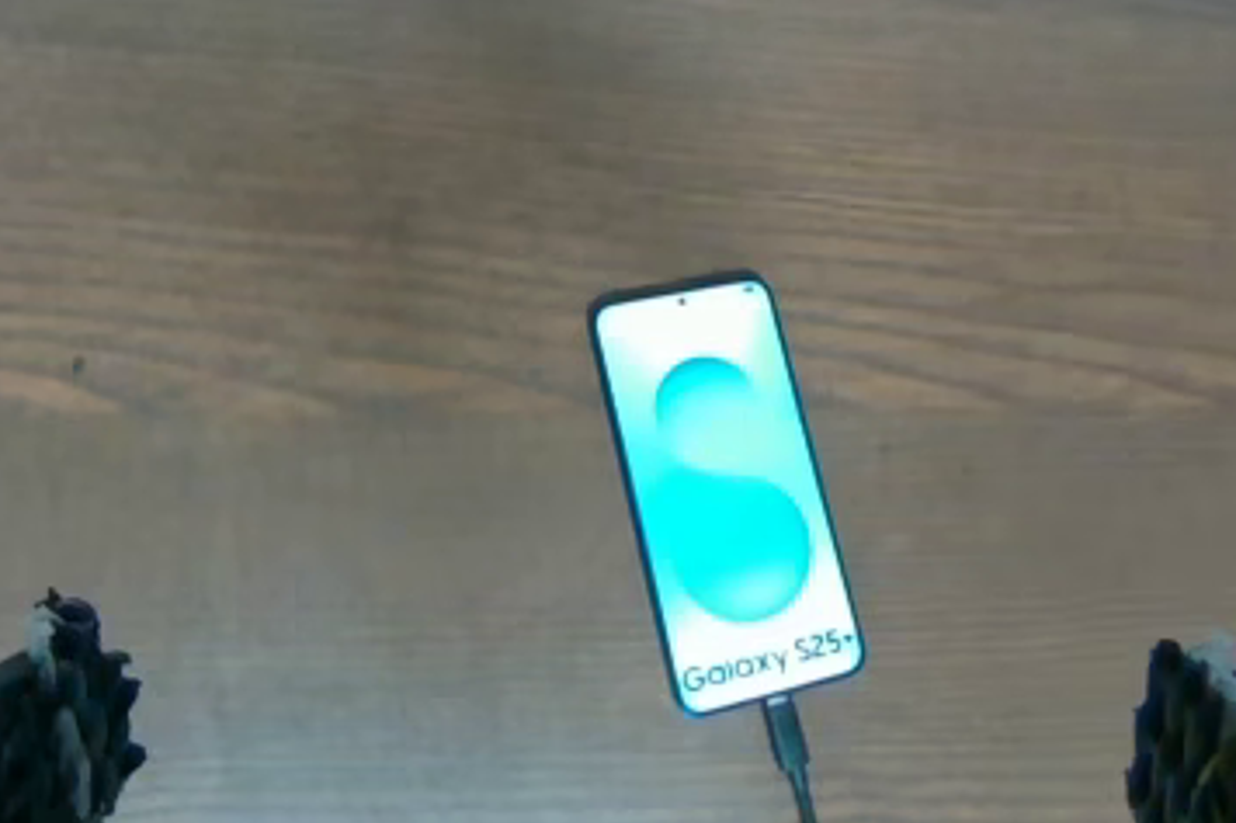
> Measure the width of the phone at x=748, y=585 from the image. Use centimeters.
~7 centimeters.
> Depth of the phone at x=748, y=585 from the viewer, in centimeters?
~42 centimeters.
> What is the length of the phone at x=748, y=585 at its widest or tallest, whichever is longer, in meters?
~0.16 meters.
